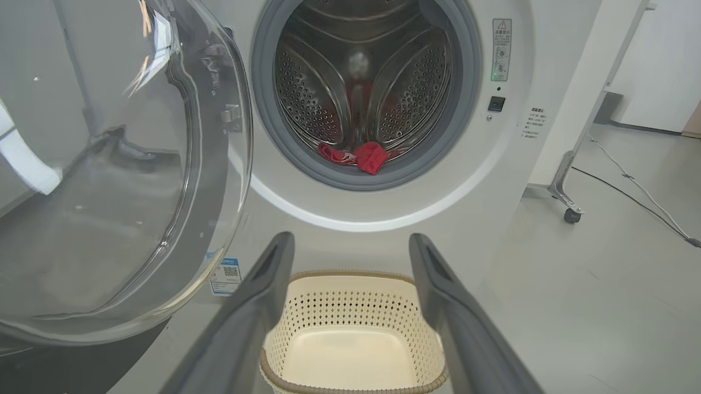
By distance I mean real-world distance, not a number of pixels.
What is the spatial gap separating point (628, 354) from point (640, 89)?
298.1 cm

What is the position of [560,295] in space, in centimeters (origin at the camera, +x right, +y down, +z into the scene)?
(55.6, 26.3, 73.0)

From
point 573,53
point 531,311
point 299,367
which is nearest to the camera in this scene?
point 573,53

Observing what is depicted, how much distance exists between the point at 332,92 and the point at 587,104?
2.979 feet

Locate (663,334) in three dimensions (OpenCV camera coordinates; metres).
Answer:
(0.770, 0.334, 0.637)

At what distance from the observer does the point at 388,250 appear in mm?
544

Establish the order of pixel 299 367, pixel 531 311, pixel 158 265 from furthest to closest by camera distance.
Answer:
pixel 531 311
pixel 299 367
pixel 158 265

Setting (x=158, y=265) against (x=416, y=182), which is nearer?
(x=158, y=265)

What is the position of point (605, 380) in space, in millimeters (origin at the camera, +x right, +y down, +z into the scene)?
(513, 369, 527)

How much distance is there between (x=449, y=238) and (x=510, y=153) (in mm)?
182

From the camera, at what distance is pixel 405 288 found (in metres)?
0.54

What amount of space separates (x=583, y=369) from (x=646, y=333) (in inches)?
10.13

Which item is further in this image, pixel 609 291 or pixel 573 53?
pixel 609 291

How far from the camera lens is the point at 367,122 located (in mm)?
811

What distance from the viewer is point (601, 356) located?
0.57 metres

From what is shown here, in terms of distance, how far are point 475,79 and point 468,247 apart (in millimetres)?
303

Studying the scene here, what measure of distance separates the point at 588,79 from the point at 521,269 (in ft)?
2.29

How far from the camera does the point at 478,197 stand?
49.3 cm

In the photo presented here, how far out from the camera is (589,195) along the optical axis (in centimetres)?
129.9

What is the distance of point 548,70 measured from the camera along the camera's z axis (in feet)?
1.30

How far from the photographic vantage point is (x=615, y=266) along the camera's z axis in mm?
858

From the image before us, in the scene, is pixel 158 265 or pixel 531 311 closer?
pixel 158 265

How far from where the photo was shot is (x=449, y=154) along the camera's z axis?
47.6 cm
